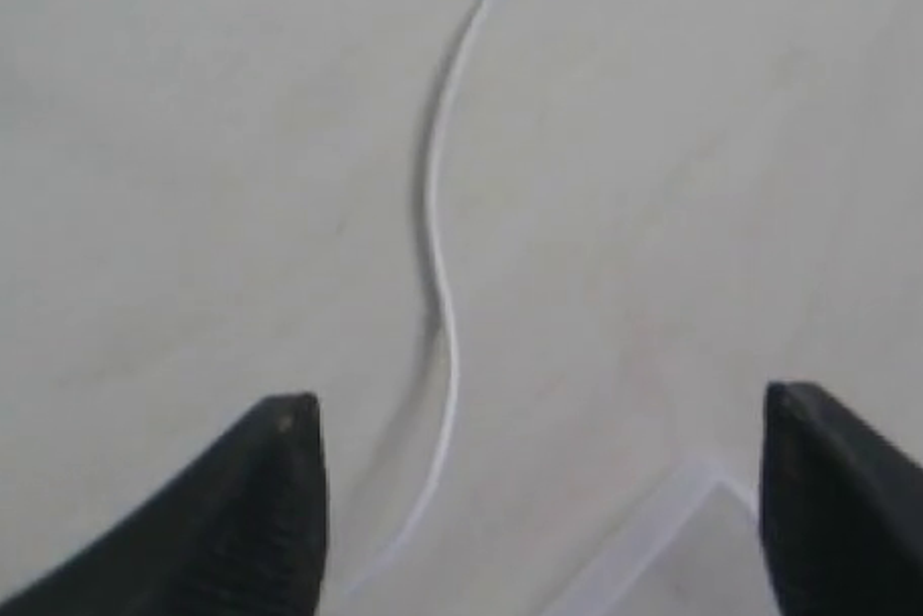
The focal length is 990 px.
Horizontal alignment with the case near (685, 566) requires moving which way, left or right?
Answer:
The answer is right.
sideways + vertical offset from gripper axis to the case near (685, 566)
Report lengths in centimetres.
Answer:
It's 2.6 centimetres right and 5.4 centimetres down.
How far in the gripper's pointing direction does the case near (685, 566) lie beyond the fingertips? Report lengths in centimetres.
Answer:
The case near (685, 566) is 4.4 centimetres ahead.
